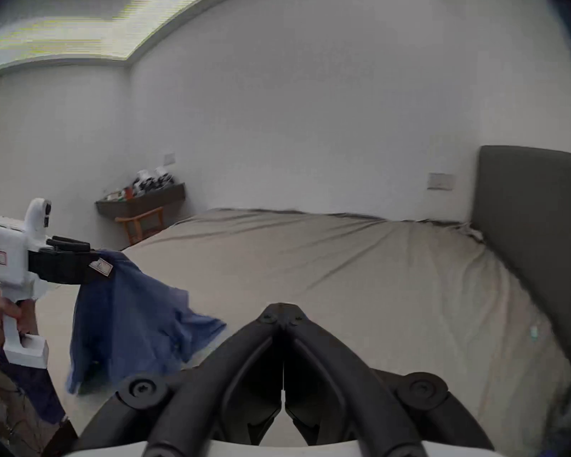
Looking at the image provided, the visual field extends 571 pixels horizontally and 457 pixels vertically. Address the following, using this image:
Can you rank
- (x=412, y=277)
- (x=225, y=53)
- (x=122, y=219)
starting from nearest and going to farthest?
(x=412, y=277), (x=225, y=53), (x=122, y=219)

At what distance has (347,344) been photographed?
0.42 m

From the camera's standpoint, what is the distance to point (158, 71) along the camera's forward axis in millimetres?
1365

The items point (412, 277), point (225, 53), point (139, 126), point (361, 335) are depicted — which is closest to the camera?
point (361, 335)

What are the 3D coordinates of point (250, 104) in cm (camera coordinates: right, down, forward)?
(-24.0, -85.9, 123.0)

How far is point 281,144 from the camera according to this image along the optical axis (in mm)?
1264

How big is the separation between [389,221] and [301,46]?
1250 millimetres

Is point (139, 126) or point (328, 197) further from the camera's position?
point (139, 126)

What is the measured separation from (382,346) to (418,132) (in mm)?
1127

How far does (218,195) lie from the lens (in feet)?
5.29

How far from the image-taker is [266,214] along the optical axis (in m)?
1.40

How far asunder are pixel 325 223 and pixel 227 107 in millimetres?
1097

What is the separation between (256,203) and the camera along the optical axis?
1.50 metres

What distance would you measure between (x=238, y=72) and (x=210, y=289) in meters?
1.43

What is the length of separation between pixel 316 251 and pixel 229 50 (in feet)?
5.10

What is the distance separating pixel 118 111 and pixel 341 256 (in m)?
2.75

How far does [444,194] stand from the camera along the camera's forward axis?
0.99m

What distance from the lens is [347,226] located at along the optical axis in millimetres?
1097

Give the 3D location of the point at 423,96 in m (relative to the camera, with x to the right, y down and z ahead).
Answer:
(0.799, -0.750, 0.829)

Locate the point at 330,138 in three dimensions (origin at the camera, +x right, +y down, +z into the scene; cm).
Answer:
(27.5, -54.8, 114.0)

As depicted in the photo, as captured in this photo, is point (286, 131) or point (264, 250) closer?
point (264, 250)

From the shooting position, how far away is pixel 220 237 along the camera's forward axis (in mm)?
1076

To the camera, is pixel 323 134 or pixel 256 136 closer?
pixel 323 134
